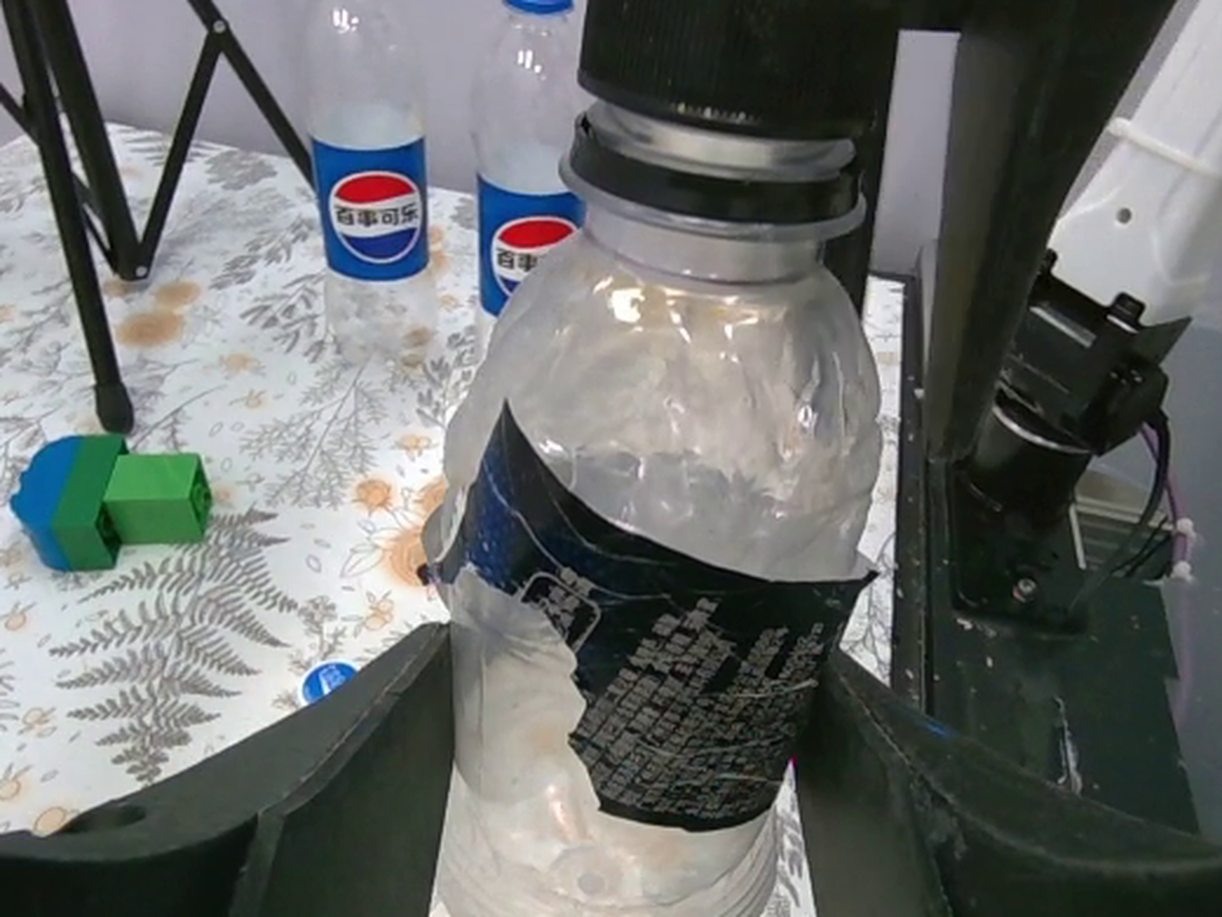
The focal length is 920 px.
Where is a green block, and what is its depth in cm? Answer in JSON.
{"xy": [160, 500], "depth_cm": 43.5}
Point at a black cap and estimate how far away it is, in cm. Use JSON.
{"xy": [754, 50], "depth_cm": 7.8}
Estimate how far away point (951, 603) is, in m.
0.483
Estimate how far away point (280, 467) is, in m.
0.500
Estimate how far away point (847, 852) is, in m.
0.107
